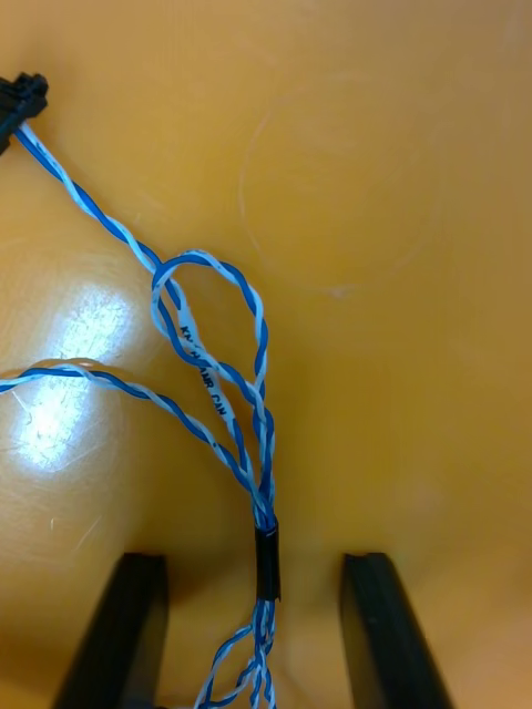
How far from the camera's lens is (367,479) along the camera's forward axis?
0.294ft

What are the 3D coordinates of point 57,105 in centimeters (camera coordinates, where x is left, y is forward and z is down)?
(3.0, 6.6, -3.8)

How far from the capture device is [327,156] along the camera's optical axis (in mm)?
68

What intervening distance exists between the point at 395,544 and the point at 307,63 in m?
0.094

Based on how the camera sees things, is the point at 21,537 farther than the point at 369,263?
Yes

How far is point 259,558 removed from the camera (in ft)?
0.309

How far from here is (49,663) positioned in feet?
0.369

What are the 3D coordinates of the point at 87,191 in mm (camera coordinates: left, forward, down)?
(27, 70, -26)

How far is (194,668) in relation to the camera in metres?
0.112

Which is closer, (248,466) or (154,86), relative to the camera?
(154,86)

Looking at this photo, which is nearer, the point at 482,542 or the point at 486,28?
the point at 486,28

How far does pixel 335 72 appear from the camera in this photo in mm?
64

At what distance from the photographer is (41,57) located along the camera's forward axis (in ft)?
0.209

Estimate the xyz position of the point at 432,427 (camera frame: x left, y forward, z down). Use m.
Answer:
(-0.034, 0.085, 0.014)

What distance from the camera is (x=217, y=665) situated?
0.360 feet

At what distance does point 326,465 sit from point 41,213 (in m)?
0.070

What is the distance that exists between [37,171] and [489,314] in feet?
0.261

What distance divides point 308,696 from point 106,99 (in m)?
0.145

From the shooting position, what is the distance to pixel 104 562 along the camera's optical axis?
9.9 cm

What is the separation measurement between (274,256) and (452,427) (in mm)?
48

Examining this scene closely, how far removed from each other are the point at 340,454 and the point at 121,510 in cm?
4.8
